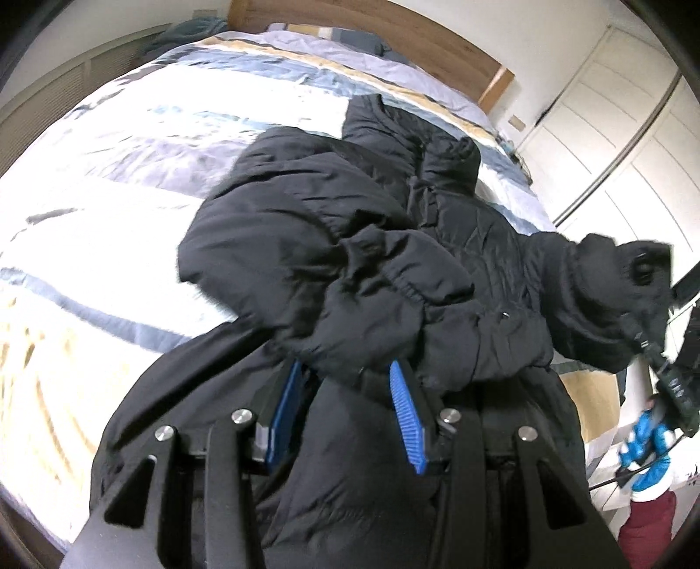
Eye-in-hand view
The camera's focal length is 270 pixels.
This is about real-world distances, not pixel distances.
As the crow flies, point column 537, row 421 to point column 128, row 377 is 40.6 cm.
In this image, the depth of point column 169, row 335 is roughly 19.3 cm.
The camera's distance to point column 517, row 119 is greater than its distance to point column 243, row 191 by 124.8 cm.
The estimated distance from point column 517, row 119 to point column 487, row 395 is 226.6 cm.
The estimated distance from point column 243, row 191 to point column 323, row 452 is 21.3 cm.
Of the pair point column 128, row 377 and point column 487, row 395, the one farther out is point column 487, row 395.
